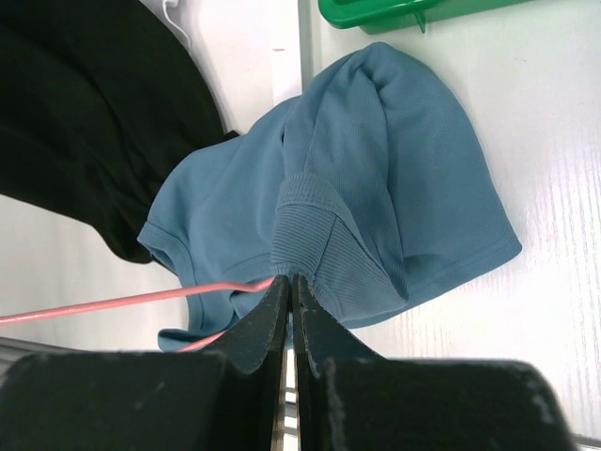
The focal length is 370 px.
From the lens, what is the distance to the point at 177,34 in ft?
1.245

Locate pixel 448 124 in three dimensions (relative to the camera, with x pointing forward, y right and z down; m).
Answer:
(0.255, 0.103, -0.073)

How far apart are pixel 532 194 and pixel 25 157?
1.600ft

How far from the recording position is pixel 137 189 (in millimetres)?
365

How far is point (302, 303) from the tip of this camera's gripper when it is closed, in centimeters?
4.2

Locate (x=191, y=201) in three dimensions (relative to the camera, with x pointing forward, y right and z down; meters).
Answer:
(0.345, -0.103, -0.025)

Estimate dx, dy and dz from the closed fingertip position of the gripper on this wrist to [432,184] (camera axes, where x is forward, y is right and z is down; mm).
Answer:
(110, 97, -51)

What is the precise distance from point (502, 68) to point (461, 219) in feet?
0.361

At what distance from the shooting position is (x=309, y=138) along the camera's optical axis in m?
0.259

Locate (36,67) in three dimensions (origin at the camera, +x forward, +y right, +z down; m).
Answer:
(0.357, -0.260, -0.159)

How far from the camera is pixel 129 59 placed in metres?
0.368

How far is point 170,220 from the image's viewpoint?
1.143 ft

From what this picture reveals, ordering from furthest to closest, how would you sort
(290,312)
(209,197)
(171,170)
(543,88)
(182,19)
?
(182,19) > (171,170) > (209,197) > (543,88) > (290,312)

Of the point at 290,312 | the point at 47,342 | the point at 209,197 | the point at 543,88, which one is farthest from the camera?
the point at 47,342

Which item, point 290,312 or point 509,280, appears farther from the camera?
point 509,280

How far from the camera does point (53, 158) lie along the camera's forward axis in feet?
1.362

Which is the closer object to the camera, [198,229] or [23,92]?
[198,229]

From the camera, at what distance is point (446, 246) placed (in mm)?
266

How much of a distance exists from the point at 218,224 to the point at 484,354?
241mm

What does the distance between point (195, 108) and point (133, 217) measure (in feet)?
0.415

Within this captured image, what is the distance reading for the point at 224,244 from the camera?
33.5cm

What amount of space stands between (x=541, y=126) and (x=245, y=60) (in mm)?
260

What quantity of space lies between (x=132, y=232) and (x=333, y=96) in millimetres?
264

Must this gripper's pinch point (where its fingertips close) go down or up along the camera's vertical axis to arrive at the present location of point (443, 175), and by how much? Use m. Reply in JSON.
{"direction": "up", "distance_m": 0.057}

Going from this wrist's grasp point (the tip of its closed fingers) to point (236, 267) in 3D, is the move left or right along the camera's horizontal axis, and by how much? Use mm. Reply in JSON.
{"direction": "left", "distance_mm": 55}

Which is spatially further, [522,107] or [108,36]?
[108,36]

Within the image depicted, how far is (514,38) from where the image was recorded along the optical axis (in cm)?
25.1
